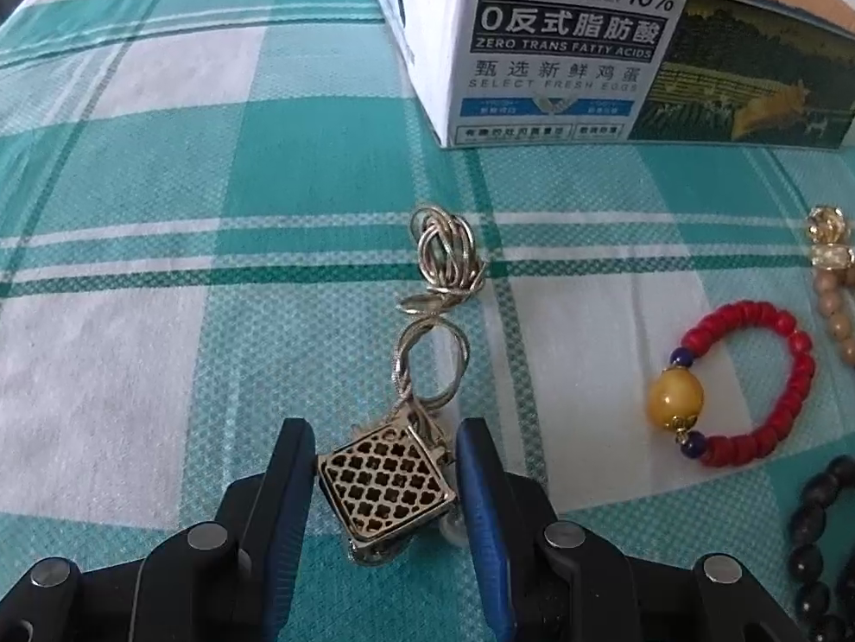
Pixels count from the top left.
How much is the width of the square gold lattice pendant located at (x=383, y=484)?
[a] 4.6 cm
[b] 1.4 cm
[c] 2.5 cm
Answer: [c]
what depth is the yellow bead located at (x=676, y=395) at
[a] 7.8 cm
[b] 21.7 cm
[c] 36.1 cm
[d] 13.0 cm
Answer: [d]
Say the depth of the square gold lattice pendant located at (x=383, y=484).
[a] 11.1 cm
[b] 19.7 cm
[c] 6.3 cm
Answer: [a]
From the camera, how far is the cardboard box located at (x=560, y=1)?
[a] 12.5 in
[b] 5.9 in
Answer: [b]
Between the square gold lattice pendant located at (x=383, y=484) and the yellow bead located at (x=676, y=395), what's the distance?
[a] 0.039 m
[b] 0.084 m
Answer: [b]
